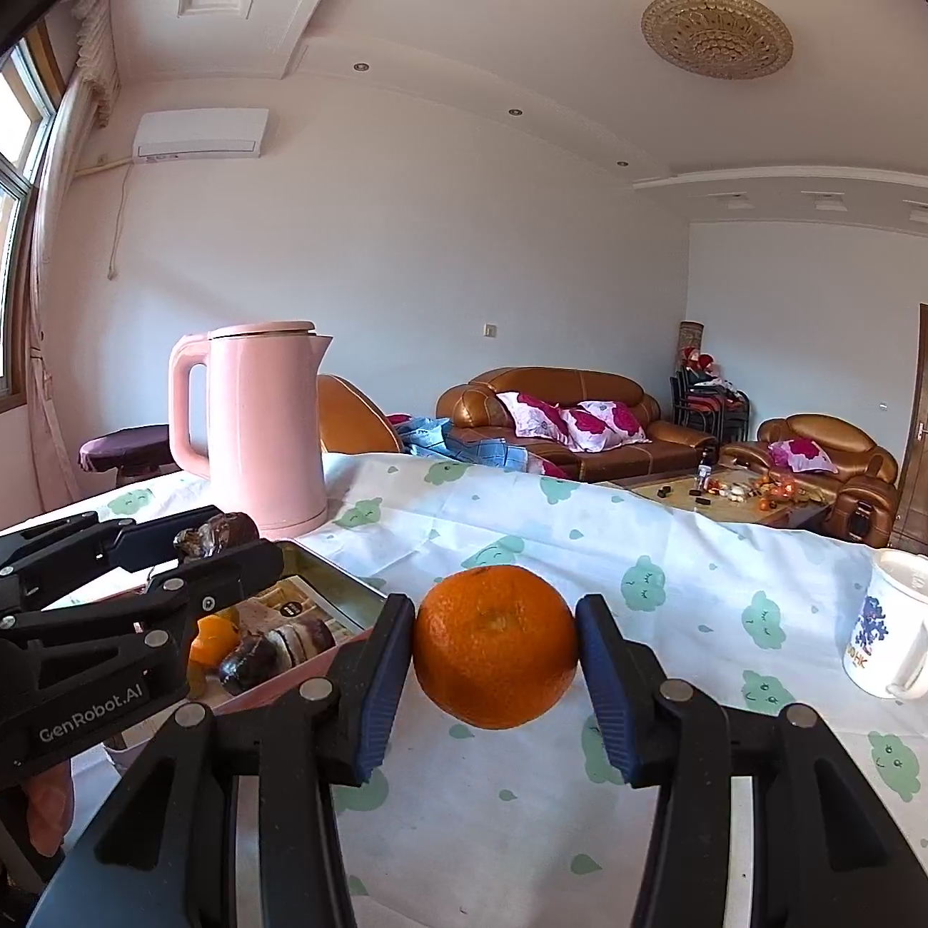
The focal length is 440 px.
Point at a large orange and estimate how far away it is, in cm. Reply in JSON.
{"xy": [496, 639], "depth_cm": 10.0}
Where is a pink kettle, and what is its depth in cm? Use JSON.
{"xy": [263, 465], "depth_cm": 41.0}
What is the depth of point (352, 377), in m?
2.503
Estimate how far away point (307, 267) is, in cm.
213.7
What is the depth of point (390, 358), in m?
2.612
